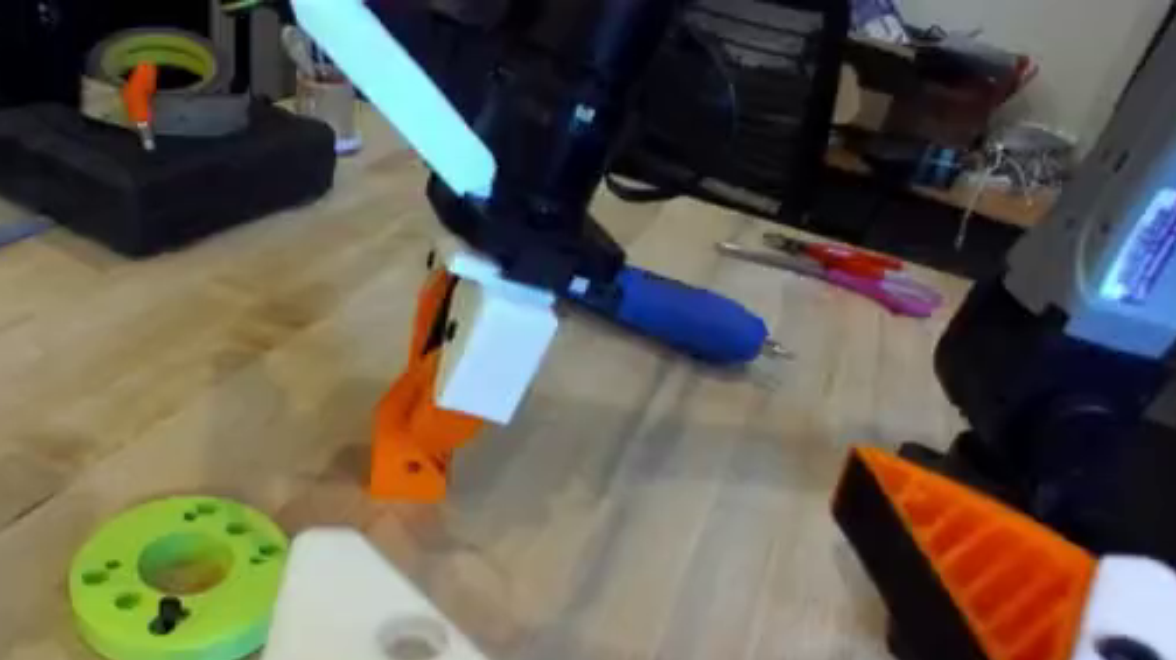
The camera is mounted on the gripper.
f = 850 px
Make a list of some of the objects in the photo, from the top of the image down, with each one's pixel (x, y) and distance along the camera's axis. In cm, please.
1. tape roll: [199, 108]; 64.3 cm
2. blue screwdriver: [705, 325]; 59.5 cm

